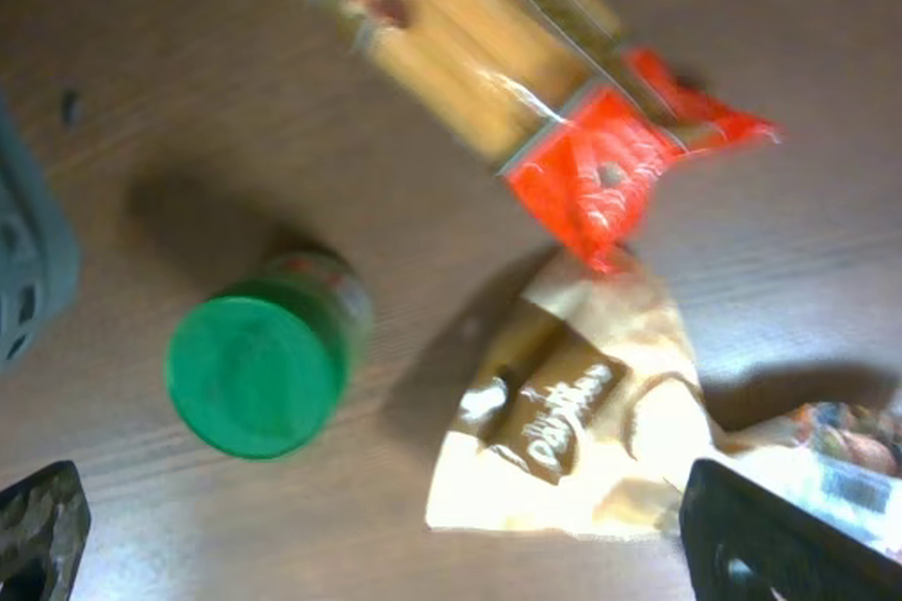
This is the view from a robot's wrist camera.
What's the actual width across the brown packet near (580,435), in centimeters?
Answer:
My estimate is 9.5 cm.
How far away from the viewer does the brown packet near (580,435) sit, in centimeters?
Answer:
About 25.1 cm.
